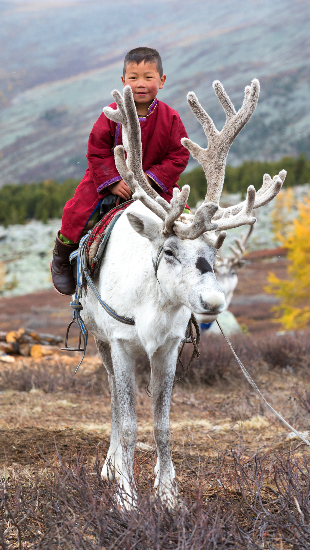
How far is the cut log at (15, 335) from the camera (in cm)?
1935.9
